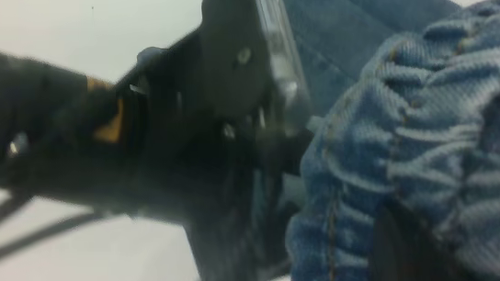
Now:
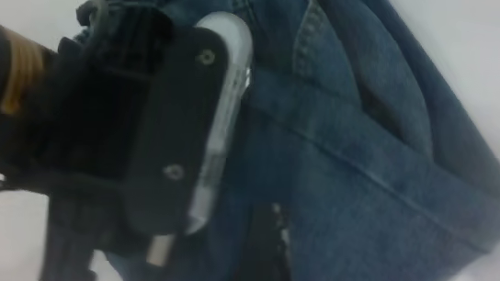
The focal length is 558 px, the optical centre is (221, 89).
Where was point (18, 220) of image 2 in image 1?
[105, 229]
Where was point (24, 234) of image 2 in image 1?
[110, 241]
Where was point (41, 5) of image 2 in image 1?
[136, 46]
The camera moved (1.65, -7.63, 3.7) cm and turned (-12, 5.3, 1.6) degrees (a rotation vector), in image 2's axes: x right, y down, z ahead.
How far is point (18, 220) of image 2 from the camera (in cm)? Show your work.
Match in image 1: (105, 229)
Lens distortion: small
Corrected for the turn = (105, 229) rotated by (12, -5.3, -1.6) degrees = (57, 115)
Disparity in y = 115 − 220 = -105 px
Pixels from centre = 115 − 89 = 26 px
Depth = (focal length × move down − pixels from centre × move ahead) / disparity = (558 × (-7.63) − 26 × 3.7) / (-105) = (-4257.54 − 96.2) / (-105) = -4353.74 / (-105) = 41.5 cm
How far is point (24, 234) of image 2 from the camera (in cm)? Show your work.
Match in image 1: (110, 241)
Lens distortion: small
Corrected for the turn = (110, 241) rotated by (12, -5.3, -1.6) degrees = (63, 126)
Disparity in y = 126 − 234 = -108 px
Pixels from centre = 126 − 89 = 37 px
Depth = (focal length × move down − pixels from centre × move ahead) / disparity = (558 × (-7.63) − 37 × 3.7) / (-108) = (-4257.54 − 136.9) / (-108) = -4394.44 / (-108) = 40.7 cm
